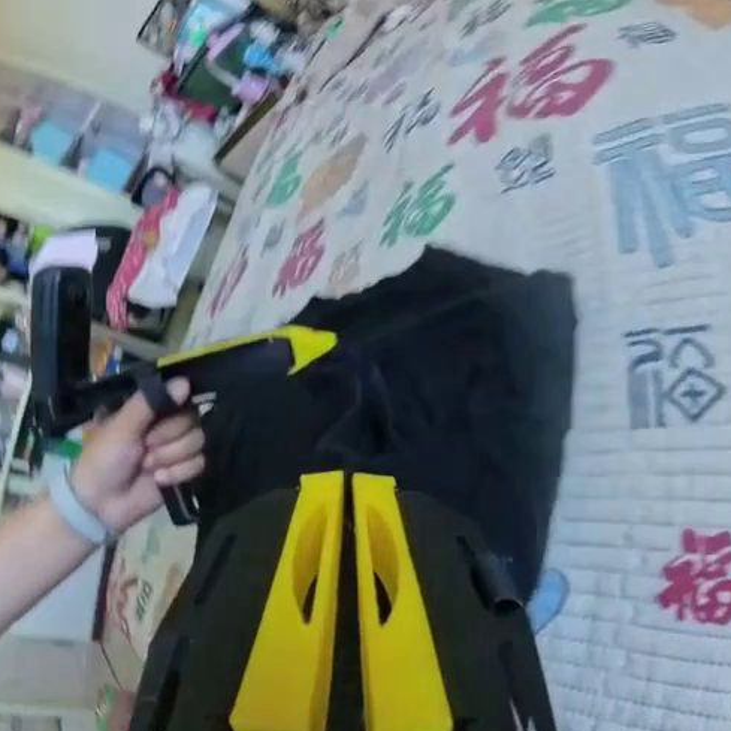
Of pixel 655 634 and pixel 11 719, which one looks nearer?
pixel 655 634

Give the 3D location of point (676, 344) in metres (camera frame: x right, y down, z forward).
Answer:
(0.177, -0.023, 0.209)

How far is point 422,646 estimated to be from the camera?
6.1 cm

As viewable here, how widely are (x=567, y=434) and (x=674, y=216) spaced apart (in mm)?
172

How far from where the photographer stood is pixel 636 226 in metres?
0.259

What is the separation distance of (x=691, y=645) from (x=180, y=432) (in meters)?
0.329

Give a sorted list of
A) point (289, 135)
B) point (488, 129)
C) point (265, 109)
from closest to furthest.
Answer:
point (488, 129)
point (289, 135)
point (265, 109)

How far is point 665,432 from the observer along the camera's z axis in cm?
19.4

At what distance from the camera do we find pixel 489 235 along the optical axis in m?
0.356

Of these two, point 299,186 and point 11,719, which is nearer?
point 299,186

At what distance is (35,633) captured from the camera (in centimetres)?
190.5

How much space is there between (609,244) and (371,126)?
529mm

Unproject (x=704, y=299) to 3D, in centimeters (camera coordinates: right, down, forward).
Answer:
(19.7, -5.2, 20.6)

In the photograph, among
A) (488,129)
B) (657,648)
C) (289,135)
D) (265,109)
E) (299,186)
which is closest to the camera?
(657,648)

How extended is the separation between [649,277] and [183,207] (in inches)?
62.19

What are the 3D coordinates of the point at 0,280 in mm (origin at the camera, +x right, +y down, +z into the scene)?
(-1962, -618, 1835)

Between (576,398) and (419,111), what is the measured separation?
50.2 cm

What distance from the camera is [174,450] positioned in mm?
269

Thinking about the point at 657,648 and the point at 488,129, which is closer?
the point at 657,648

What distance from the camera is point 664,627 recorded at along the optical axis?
0.484ft

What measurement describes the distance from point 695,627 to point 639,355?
0.499ft

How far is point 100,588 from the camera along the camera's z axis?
228.1 cm

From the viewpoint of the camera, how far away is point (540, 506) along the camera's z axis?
0.723 ft
